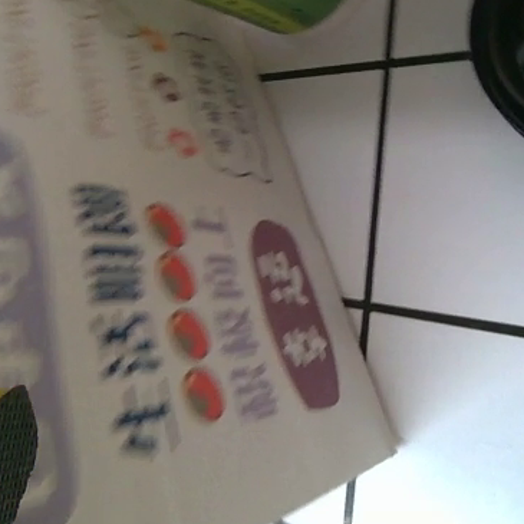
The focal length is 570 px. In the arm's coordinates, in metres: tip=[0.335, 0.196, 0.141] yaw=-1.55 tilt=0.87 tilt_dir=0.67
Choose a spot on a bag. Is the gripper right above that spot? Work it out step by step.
Bag: pixel (122, 257)
Spot straight below the gripper: (520, 361)
Gap right in the image ≈ -0.071 m
Gap up in the image ≈ 0.033 m
Image right, in the arm's axes = (cos(yaw), sin(yaw)) = (cos(-1.55), sin(-1.55)) = (0.021, -1.000)
Image up, in the arm's axes = (-sin(yaw), cos(yaw)) = (1.000, 0.021)
Move = gap right * image right + gap up * image up = -0.071 * (0.021, -1.000) + 0.033 * (1.000, 0.021) = (0.032, 0.072) m
Goal = tip + move = (0.335, 0.196) + (0.032, 0.072) = (0.367, 0.268) m
Distance to move = sqrt(0.032^2 + 0.072^2) = 0.079 m
Lined up (within 0.02 m)? 0.079 >= 0.02, so no
